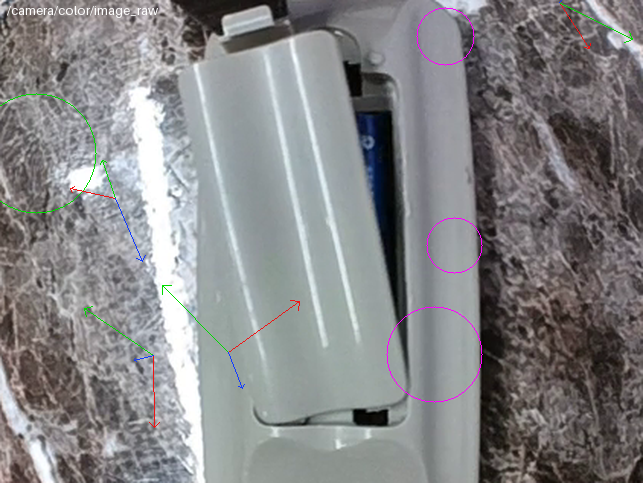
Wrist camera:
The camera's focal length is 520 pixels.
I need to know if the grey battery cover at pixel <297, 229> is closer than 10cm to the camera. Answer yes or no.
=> yes
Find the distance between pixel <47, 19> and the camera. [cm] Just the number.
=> 12.4
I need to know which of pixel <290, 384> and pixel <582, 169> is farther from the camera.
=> pixel <582, 169>
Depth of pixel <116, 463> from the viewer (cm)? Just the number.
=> 10.2
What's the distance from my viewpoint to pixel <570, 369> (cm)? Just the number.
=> 9.3
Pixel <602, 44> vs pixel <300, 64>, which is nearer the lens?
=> pixel <300, 64>
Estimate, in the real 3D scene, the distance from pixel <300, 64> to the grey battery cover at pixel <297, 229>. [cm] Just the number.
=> 2.4
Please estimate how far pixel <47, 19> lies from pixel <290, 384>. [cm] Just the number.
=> 12.1
